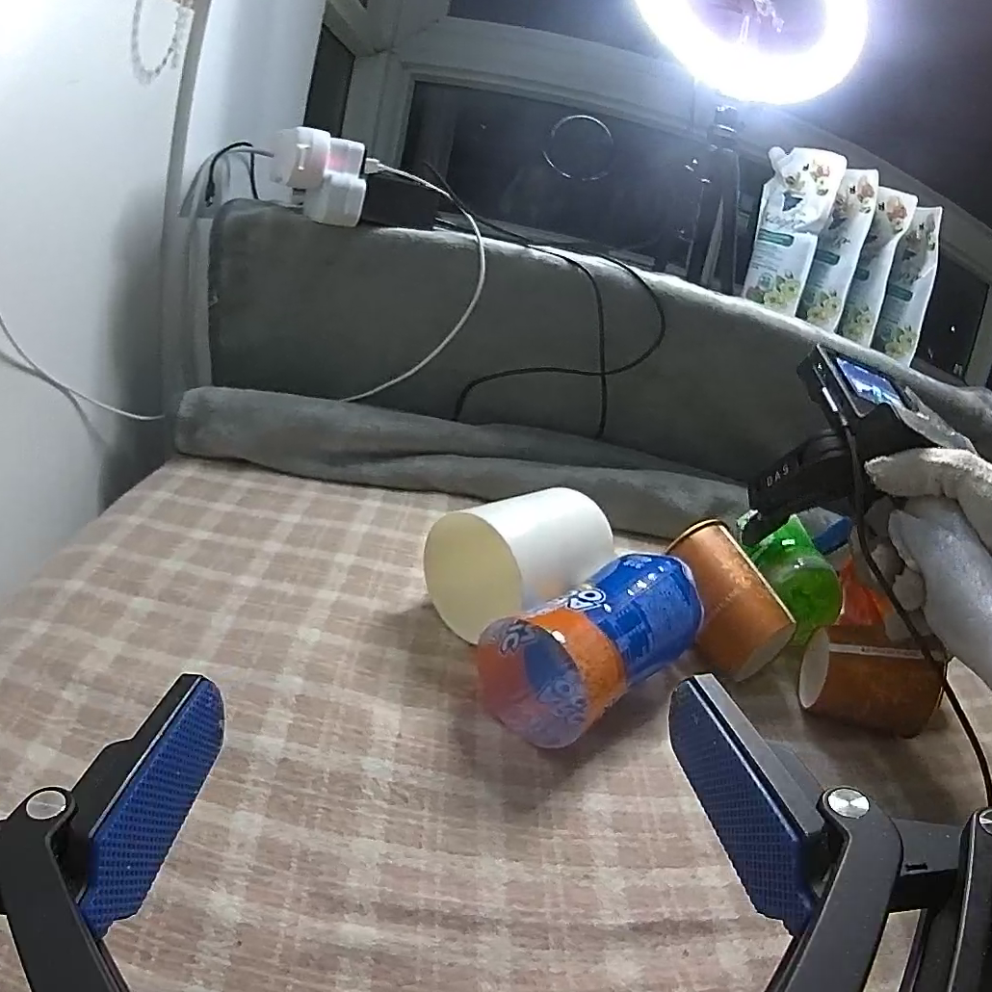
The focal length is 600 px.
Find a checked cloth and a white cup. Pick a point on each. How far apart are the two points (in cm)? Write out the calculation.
Checked cloth: pixel (314, 646), depth ≈ 29.0 cm
White cup: pixel (516, 555), depth ≈ 28.0 cm
Gap across the image ≈ 11.1 cm
Depth gap = 29.0 - 28.0 = 1.0 cm
Straight-line distance = √(gap across the image² + depth gap²) = √(11.1² + 1.0²) = 11.1 cm
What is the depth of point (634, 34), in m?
0.846
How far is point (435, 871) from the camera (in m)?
0.193
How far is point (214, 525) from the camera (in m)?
0.372
